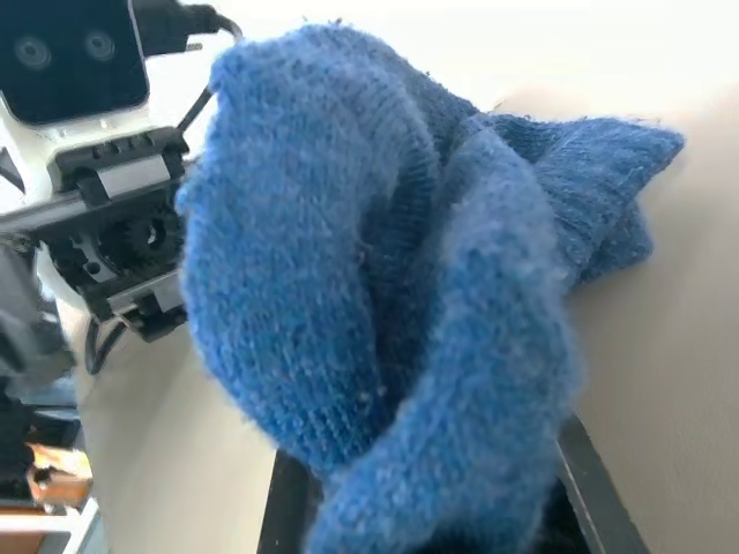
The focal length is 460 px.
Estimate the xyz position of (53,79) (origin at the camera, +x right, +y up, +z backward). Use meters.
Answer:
(-0.090, 0.058, -0.129)

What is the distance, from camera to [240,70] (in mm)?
56

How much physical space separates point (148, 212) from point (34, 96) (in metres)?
0.045

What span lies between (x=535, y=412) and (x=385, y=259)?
0.029m

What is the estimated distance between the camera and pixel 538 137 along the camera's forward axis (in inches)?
3.96

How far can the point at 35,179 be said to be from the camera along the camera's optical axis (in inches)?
5.15

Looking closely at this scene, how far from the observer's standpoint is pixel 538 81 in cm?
12.3

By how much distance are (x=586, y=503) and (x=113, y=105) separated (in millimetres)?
162

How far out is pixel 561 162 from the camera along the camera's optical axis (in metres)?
0.091

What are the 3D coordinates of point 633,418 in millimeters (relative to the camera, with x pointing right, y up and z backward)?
(50, -26, -83)

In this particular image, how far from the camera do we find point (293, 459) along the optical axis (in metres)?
0.065

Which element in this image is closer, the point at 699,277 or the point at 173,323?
the point at 699,277

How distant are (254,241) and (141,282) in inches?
3.94

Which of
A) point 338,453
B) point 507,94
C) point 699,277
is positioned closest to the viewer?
point 338,453

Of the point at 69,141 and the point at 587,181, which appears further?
the point at 69,141

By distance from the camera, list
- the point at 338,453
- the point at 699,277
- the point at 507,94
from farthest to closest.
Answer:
the point at 507,94, the point at 699,277, the point at 338,453

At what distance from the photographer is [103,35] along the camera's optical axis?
13.1cm

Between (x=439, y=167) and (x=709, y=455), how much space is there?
6.5 cm

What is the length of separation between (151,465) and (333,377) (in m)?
0.174

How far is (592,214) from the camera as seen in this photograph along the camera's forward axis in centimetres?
8.5

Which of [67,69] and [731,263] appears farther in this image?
[67,69]

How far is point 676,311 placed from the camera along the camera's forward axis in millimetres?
84

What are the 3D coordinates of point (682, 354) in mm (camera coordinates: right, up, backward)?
(59, -14, -82)
